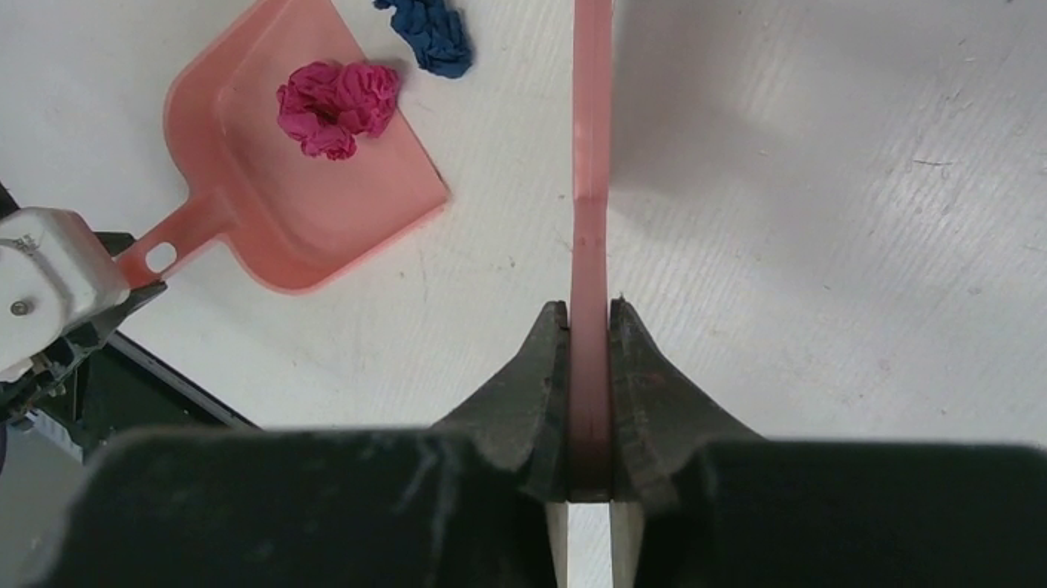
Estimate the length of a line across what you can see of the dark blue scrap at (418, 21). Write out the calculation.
Physical size ≈ 2.6 cm
Opposite edges: (400, 35), (445, 1)
Size in pixels = √((445 − 400)² + (35 − 1)²) = 56 px
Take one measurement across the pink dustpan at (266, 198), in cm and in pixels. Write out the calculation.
Physical size ≈ 14.2 cm
Opposite edges: (184, 70), (321, 284)
Size in pixels = √((321 − 184)² + (284 − 70)²) = 254 px
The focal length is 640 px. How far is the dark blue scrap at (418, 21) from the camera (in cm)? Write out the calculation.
Distance = focal length × physical size / size in pixels = 640 × 2.6 / 56 = 29.7 cm
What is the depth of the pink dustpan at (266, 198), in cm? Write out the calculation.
Distance = focal length × physical size / size in pixels = 640 × 14.2 / 254 = 35.8 cm
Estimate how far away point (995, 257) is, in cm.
25.2
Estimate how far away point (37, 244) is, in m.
0.218
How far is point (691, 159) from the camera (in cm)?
28.4
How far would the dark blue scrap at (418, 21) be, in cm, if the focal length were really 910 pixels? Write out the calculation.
Distance = focal length × physical size / size in pixels = 910 × 2.6 / 56 = 42.2 cm
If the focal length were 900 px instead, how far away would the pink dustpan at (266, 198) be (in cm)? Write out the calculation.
Distance = focal length × physical size / size in pixels = 900 × 14.2 / 254 = 50.3 cm
